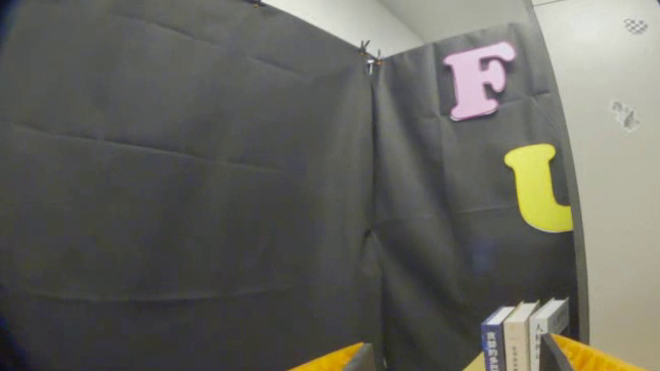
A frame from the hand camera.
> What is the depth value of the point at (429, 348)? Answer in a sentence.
Measured from the camera, the point at (429, 348) is 1047 mm away.
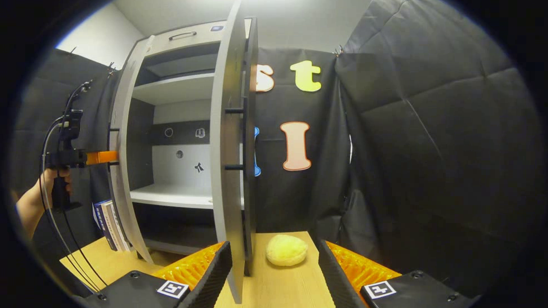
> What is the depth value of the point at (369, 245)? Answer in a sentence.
Measured from the camera, the point at (369, 245) is 785 mm away.
